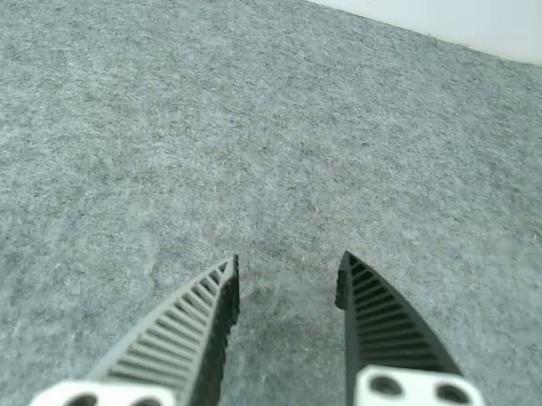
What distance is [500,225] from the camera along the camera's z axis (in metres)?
0.277

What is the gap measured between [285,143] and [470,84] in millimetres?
233

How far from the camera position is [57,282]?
0.593 ft

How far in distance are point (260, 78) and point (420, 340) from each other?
258 mm

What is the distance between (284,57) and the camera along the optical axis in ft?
1.088

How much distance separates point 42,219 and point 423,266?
0.217 metres

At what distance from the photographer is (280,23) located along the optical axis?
363mm

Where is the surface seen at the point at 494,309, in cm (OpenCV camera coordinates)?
(13.6, 6.5, 23.3)

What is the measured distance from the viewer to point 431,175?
0.952 ft

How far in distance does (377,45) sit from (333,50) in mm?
57

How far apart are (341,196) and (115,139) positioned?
0.148 meters

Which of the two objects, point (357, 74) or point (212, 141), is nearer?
point (212, 141)

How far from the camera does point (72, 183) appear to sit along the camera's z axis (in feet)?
0.690

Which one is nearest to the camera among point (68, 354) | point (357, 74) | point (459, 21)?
point (68, 354)

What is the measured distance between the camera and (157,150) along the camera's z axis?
239 millimetres

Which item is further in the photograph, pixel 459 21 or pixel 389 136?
pixel 459 21

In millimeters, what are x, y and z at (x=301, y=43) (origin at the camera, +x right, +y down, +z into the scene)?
(29, -147, 352)

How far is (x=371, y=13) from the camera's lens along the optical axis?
0.411 meters

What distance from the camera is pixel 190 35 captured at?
31.7cm

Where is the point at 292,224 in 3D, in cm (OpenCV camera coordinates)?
(1.4, 1.3, 23.2)

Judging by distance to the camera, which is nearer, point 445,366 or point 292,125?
point 445,366

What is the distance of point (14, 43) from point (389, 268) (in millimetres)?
292

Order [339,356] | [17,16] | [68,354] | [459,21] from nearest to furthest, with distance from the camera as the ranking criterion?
[68,354]
[339,356]
[17,16]
[459,21]
